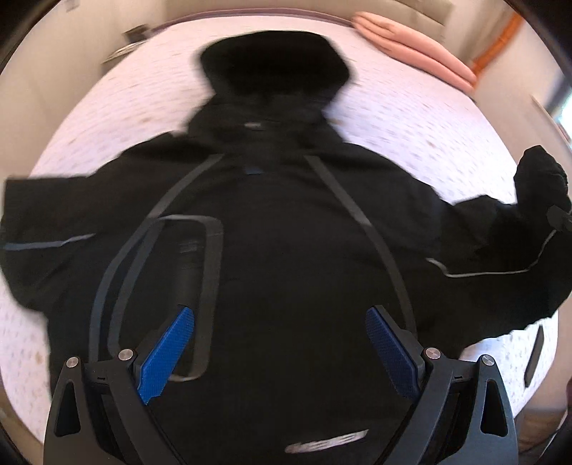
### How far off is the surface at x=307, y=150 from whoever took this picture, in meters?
Roughly 0.294 meters from the viewpoint.

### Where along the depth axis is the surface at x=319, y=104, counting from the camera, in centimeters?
31.8 centimeters.

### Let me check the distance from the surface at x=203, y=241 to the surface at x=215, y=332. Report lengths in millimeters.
Straight line: 104 millimeters.

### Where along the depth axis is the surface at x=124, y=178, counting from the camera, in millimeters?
It's about 262 millimeters away.

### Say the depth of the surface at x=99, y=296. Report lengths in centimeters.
About 19.9 centimeters from the camera.

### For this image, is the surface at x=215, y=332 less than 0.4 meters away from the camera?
Yes.

